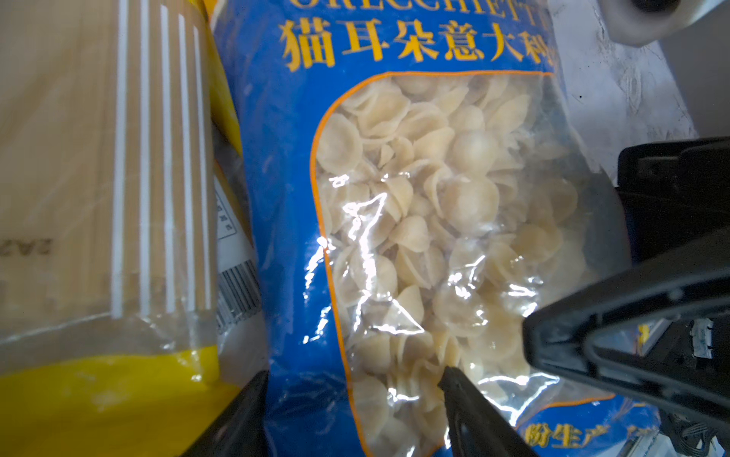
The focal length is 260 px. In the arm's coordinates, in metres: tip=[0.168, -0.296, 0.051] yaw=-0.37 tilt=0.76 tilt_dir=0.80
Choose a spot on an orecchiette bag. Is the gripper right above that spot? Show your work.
Orecchiette bag: at (394, 221)
Spot straight below the gripper: (358, 390)
Gap right in the picture ≈ 0.007 m
Gap up in the picture ≈ 0.055 m
Picture right, in the arm's axes = (cos(yaw), sin(yaw)) = (cos(-0.37), sin(-0.37)) = (0.932, -0.362)
Picture up, in the arm's axes = (-sin(yaw), cos(yaw)) = (0.362, 0.932)
Move = gap right · picture right + gap up · picture up = 0.007 · (0.932, -0.362) + 0.055 · (0.362, 0.932) = (0.026, 0.049) m
Goal = tip + move = (0.168, -0.296) + (0.026, 0.049) = (0.194, -0.247) m
Distance to move = √(0.026² + 0.049²) = 0.055 m
Lined up (within 0.02 m)? 0.055 ≥ 0.02, so no
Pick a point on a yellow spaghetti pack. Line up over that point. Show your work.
Yellow spaghetti pack: at (99, 178)
Spot straight below the gripper: (358, 390)
Gap right in the picture ≈ -0.081 m
Gap up in the picture ≈ 0.063 m
Picture right, in the arm's axes = (cos(yaw), sin(yaw)) = (cos(-0.37), sin(-0.37)) = (0.932, -0.362)
Picture up, in the arm's axes = (-sin(yaw), cos(yaw)) = (0.362, 0.932)
Move = gap right · picture right + gap up · picture up = -0.081 · (0.932, -0.362) + 0.063 · (0.362, 0.932) = (-0.053, 0.088) m
Goal = tip + move = (0.168, -0.296) + (-0.053, 0.088) = (0.115, -0.208) m
Distance to move = √((-0.053)² + 0.088²) = 0.103 m
Lined up already (within 0.02 m)? 0.103 ≥ 0.02, so no
